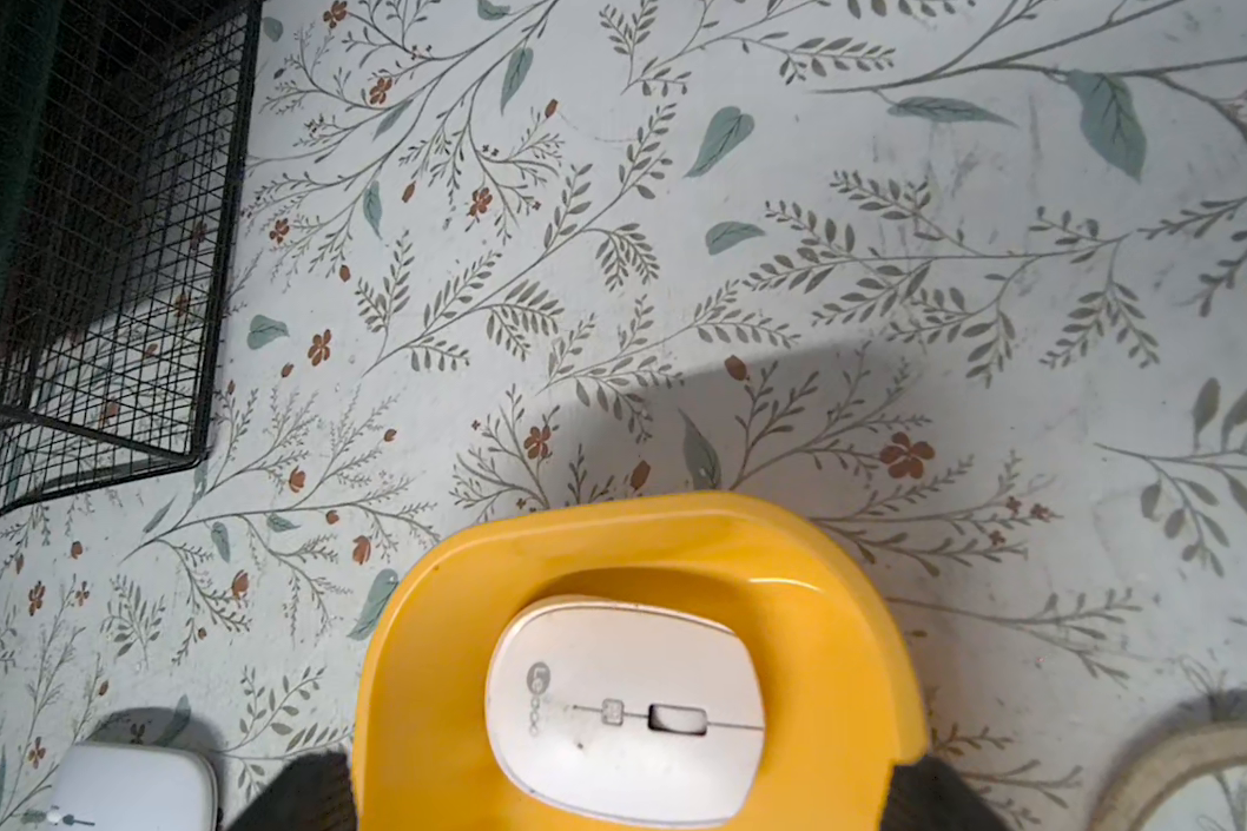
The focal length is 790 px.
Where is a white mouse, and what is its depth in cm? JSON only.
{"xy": [624, 692], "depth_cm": 23.7}
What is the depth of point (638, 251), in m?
0.314
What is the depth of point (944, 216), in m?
0.260
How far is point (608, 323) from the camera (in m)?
0.312
